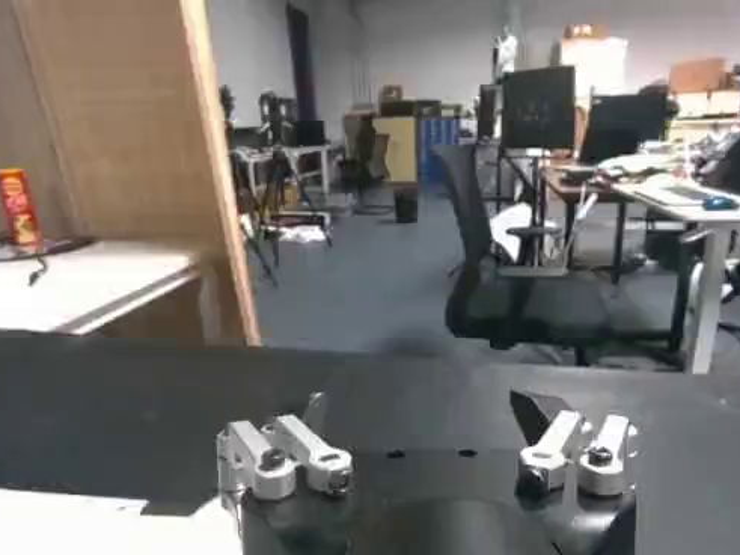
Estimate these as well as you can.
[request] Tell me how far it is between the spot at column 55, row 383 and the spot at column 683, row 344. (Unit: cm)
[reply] Roughly 257.3 centimeters
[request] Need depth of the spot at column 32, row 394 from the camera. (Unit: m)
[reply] Roughly 0.596 meters
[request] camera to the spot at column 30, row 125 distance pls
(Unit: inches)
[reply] Roughly 60.8 inches
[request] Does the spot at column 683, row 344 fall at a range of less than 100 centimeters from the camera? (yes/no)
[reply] No
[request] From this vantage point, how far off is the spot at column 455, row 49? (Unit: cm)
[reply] Roughly 674.1 centimeters
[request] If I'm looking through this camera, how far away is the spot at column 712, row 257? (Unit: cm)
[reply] Roughly 144.0 centimeters
